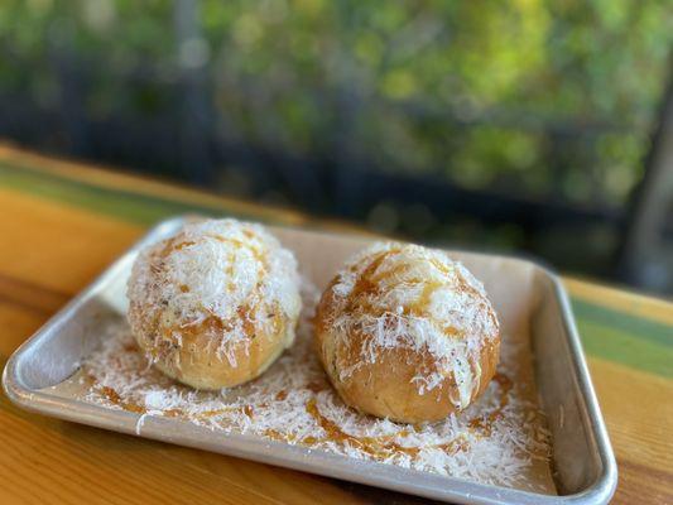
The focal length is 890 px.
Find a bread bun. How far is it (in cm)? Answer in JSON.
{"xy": [407, 333], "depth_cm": 38.5}
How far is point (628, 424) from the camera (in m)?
0.40
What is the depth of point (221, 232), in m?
0.43
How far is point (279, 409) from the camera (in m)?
0.40
